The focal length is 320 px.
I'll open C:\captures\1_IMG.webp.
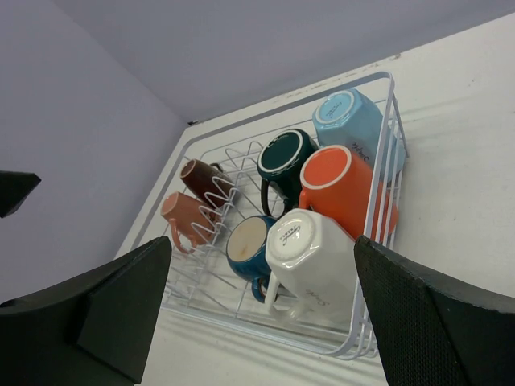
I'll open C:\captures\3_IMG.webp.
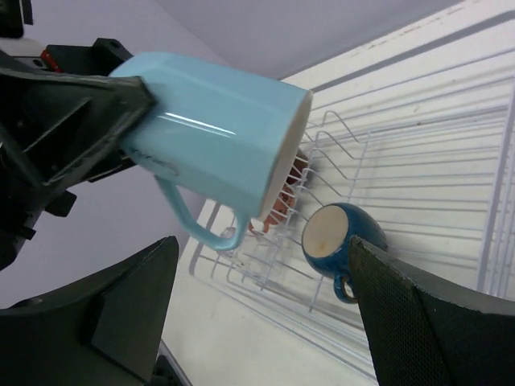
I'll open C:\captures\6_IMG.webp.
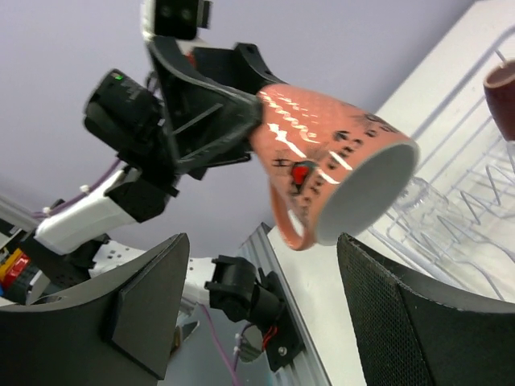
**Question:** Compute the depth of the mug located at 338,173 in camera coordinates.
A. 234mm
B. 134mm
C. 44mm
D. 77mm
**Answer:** B

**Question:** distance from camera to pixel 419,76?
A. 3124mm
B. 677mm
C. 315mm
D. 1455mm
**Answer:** B

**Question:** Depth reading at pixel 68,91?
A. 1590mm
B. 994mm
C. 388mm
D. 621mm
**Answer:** D

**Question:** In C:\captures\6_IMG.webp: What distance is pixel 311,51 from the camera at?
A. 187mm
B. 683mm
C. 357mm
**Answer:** B

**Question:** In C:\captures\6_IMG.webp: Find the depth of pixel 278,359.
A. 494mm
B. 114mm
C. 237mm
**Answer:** A

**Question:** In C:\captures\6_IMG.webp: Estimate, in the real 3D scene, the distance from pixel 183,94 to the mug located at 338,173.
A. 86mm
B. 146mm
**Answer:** B

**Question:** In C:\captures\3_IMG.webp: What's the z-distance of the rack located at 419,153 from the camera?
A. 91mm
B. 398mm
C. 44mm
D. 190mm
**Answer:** B

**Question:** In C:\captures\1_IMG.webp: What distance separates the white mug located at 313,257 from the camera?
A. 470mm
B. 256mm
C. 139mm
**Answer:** B

